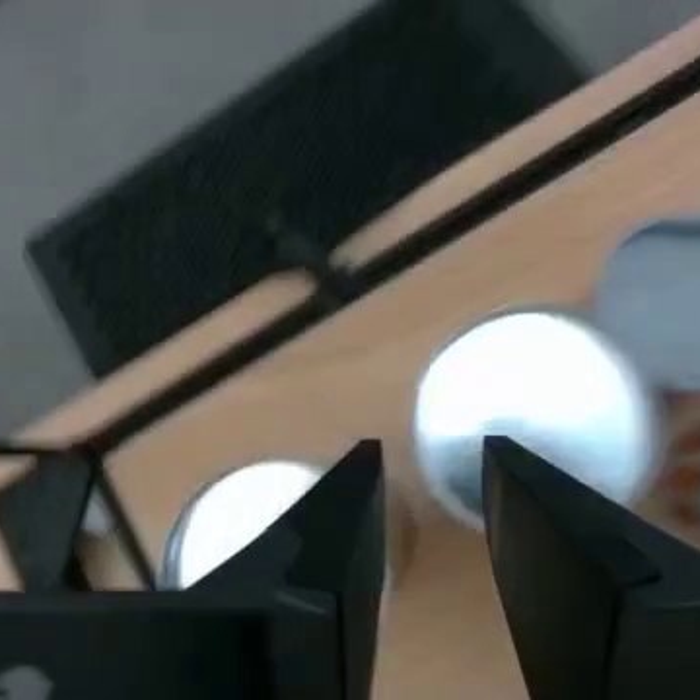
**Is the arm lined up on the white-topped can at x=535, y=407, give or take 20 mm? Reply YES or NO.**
NO

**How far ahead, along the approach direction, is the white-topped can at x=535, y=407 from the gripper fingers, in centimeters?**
That'd be 6.9 cm.

